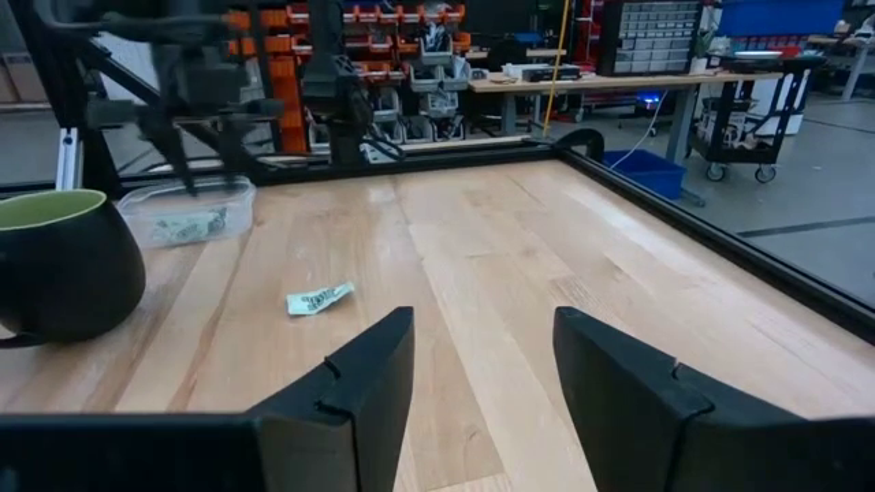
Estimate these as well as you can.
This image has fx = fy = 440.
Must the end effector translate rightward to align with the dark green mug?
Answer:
No.
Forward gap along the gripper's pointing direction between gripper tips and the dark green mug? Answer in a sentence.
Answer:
The forward distance from the fingertips along the gripper's pointing direction to the dark green mug is 20.0 centimeters.
